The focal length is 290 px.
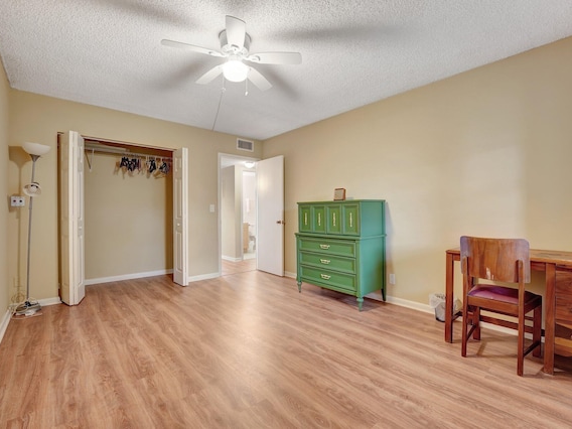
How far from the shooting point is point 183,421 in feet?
5.11

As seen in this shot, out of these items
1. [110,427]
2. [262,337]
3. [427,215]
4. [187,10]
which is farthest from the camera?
[427,215]

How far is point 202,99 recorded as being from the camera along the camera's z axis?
364 cm

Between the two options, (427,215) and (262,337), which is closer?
(262,337)

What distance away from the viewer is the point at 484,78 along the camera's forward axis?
8.73ft

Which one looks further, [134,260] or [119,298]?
[134,260]

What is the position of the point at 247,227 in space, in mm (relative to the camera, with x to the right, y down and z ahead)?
(-1021, 339, 7773)

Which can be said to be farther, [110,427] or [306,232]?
[306,232]

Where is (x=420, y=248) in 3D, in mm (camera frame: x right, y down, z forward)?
(1517, 379, 3149)

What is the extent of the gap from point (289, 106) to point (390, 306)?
282 cm

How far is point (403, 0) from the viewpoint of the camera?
189cm

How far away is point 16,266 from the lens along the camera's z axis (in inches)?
133

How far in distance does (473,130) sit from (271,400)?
9.57ft

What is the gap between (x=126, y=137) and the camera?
415 centimetres

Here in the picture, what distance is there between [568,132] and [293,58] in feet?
7.50

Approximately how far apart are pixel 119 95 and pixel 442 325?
4.40 metres

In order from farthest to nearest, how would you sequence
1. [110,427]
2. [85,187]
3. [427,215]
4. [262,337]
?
[85,187]
[427,215]
[262,337]
[110,427]

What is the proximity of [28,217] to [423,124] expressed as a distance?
463cm

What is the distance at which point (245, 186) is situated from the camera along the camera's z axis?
8630 millimetres

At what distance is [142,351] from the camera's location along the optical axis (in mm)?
2351

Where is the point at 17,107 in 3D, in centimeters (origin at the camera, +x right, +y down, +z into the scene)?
(-306, -123, 343)

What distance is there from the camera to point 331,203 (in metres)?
3.55

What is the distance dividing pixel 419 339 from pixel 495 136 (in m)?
1.99
